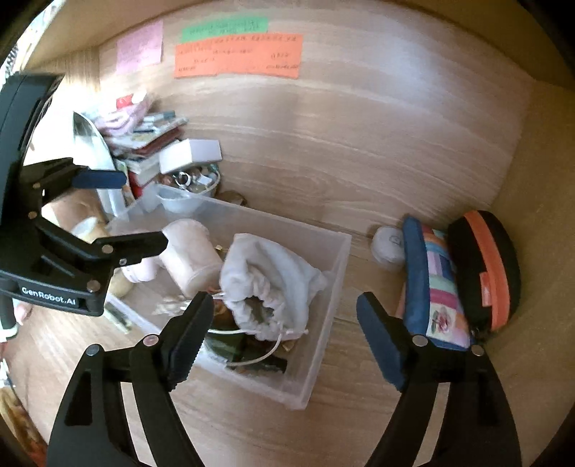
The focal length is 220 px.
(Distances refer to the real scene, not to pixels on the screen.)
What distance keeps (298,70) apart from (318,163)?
13.2 centimetres

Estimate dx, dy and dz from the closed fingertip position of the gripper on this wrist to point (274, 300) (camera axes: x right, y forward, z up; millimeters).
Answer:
(-9, 44, -13)

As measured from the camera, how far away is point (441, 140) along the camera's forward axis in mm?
206

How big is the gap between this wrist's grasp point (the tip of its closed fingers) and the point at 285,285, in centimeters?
5.5

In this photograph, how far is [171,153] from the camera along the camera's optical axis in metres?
0.272

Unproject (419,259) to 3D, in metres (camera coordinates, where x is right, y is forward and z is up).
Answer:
(0.156, 0.222, -0.023)

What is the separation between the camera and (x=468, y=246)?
0.614 feet

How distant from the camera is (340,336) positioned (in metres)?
0.216

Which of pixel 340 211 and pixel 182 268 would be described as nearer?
pixel 182 268

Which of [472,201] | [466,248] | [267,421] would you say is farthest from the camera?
[472,201]

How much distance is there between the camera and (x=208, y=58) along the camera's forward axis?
226 millimetres

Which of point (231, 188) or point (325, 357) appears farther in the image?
point (231, 188)

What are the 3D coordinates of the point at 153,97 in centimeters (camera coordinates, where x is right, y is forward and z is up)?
(-21.6, 26.5, 23.4)

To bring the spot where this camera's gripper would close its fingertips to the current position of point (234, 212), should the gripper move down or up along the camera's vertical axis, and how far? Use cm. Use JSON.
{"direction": "up", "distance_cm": 6.6}

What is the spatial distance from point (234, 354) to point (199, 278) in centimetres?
7.9

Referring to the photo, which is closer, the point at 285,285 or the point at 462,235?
the point at 285,285

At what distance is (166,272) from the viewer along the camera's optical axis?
251 millimetres

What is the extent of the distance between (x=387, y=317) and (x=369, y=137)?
23.8cm

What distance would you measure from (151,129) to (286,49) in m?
0.218

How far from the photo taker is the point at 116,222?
208 mm

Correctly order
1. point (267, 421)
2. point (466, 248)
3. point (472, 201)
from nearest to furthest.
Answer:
1. point (267, 421)
2. point (466, 248)
3. point (472, 201)

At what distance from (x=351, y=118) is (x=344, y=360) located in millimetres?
276

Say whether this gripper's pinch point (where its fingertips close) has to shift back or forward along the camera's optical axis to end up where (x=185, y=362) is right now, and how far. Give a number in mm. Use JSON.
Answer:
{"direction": "back", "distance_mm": 60}

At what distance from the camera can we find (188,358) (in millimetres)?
71

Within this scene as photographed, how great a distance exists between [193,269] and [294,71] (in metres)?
0.256

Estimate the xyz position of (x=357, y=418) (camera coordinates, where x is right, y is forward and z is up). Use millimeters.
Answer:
(68, 150, -168)

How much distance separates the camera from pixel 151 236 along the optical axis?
0.123m
